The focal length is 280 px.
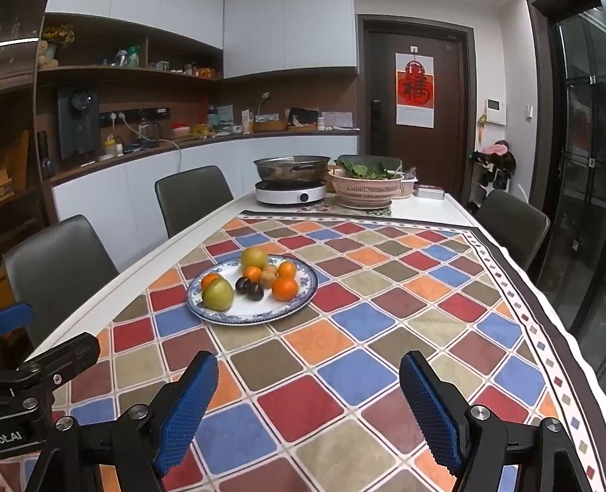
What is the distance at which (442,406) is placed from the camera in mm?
73

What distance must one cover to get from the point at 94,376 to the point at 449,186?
103.01 inches

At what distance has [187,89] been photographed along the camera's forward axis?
6.119ft

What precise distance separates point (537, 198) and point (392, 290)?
171.6 cm

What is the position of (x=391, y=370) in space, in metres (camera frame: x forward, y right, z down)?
(0.286, 0.099, 0.139)

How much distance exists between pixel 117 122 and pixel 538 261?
2800 millimetres

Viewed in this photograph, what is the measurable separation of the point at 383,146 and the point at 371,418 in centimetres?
235.9

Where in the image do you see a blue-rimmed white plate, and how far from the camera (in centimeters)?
(300,302), 39.9 centimeters

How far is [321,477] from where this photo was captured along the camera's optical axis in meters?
0.176

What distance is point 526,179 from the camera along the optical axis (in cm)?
147.8

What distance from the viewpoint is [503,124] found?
172.9 cm

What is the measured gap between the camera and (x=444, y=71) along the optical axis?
6.128 feet

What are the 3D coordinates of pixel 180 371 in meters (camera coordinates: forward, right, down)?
(0.292, -0.147, 0.145)

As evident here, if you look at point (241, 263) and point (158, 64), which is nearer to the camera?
point (241, 263)

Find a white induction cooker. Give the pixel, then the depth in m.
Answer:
(291, 193), 0.871 m

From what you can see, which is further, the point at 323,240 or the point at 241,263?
the point at 323,240

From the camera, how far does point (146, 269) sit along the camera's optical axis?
0.542 m

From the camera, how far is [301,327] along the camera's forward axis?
0.368 meters
